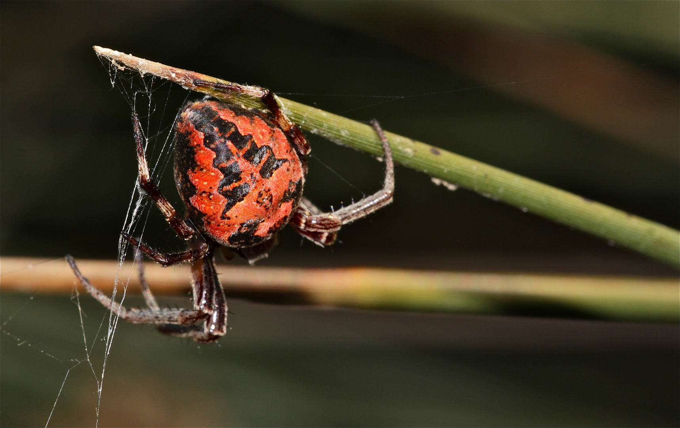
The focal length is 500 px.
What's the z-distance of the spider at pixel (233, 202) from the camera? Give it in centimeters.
2.8
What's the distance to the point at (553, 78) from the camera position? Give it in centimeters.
3.8
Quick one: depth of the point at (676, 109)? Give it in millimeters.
38
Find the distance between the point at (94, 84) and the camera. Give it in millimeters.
37
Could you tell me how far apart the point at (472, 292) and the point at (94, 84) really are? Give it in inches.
1.2
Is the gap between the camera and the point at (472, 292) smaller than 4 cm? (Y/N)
Y.
